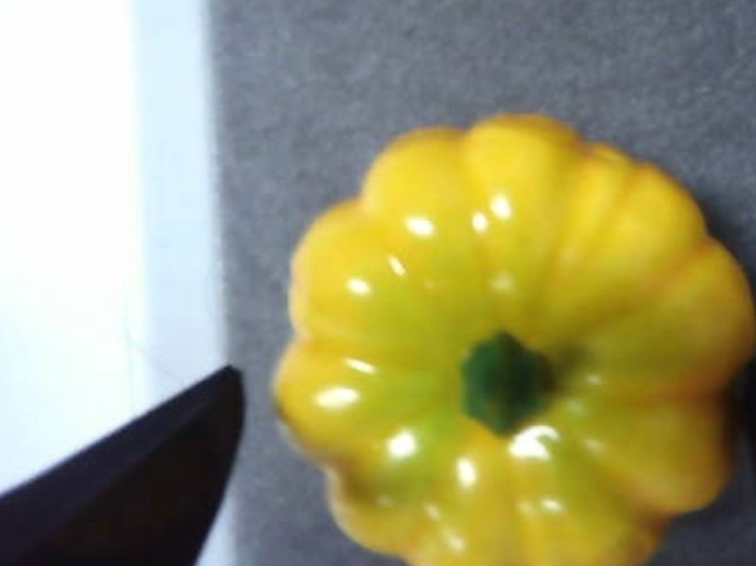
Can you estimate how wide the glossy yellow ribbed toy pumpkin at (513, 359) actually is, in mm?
Maybe 72 millimetres.
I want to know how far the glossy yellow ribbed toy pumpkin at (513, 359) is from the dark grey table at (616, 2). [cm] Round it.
9 centimetres
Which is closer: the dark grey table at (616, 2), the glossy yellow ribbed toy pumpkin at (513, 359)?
The glossy yellow ribbed toy pumpkin, I think.
